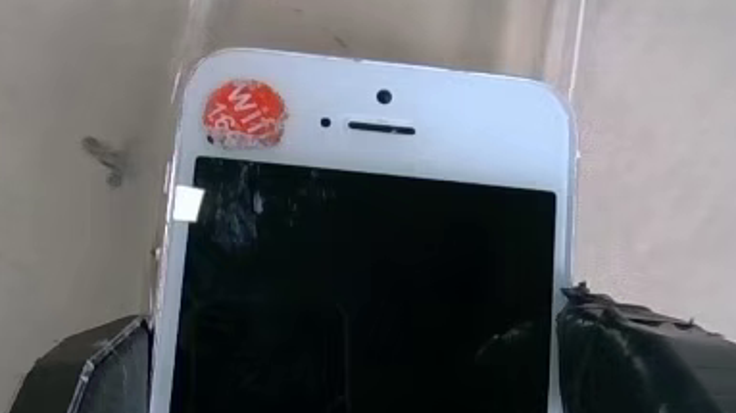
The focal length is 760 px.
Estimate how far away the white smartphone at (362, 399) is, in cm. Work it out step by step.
Actual size ≈ 5.3 cm
Opposite edges: (153, 389), (558, 410)
Size in pixels = √((558 - 153)² + (410 - 389)²) = 406 px
Depth = focal length · actual size / size in pixels = 760 · 5.3 / 406 = 9.9 cm
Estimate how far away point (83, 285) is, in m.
0.108
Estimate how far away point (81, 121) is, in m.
0.109
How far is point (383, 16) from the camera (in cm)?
11.6
